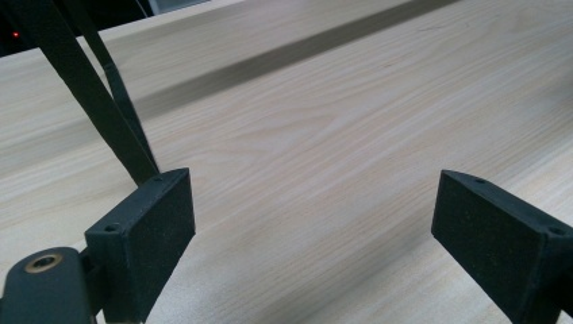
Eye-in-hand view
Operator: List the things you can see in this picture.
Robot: Two black gripper fingers, a light wood-grained surface, dark slanted strips, a shadow band and a small red light are in view.
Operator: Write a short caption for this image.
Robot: An open black gripper over a pale wood-grain surface.
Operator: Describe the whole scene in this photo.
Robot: A pale, wood-grained surface fills most of the view, with two black gripper fingers reaching in from the lower left and lower right. Nothing is held between the fingers. Near the upper left, dark strips slant down over the surface, and a small red light glows in the dark corner.
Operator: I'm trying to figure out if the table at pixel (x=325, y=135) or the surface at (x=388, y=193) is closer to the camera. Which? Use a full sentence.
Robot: Of the table at pixel (x=325, y=135) and the surface at (x=388, y=193), nearest the camera position is the surface at (x=388, y=193).
